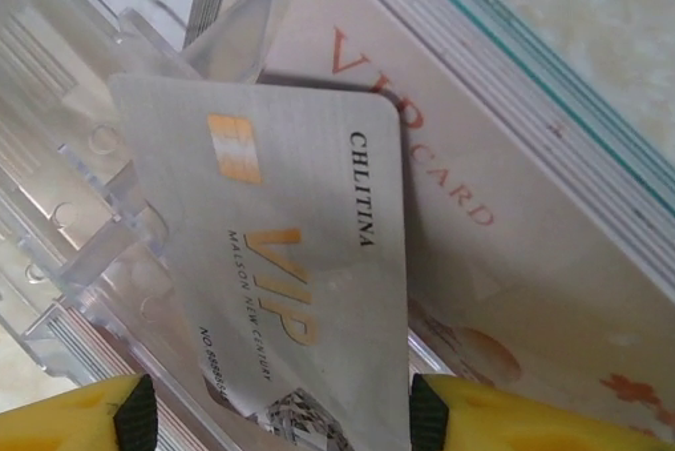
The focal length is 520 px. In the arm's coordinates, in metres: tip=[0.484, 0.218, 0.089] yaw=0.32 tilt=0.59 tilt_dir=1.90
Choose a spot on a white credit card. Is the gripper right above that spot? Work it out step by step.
White credit card: pixel (273, 182)
Going straight down, the gripper lands at: (283, 386)
Error right in the picture ≈ -0.002 m
Error up in the picture ≈ 0.036 m
Picture right, in the arm's axes = (cos(yaw), sin(yaw)) = (cos(0.32), sin(0.32)) = (0.949, 0.315)
Picture up, in the arm's axes = (-sin(yaw), cos(yaw)) = (-0.315, 0.949)
Move = error right × picture right + error up × picture up = -0.002 × (0.949, 0.315) + 0.036 × (-0.315, 0.949) = (-0.013, 0.034) m
Goal = tip + move = (0.484, 0.218) + (-0.013, 0.034) = (0.471, 0.252) m
Distance to move = √((-0.013)² + 0.034²) = 0.036 m
Lined up (within 0.02 m)? 0.036 ≥ 0.02, so no
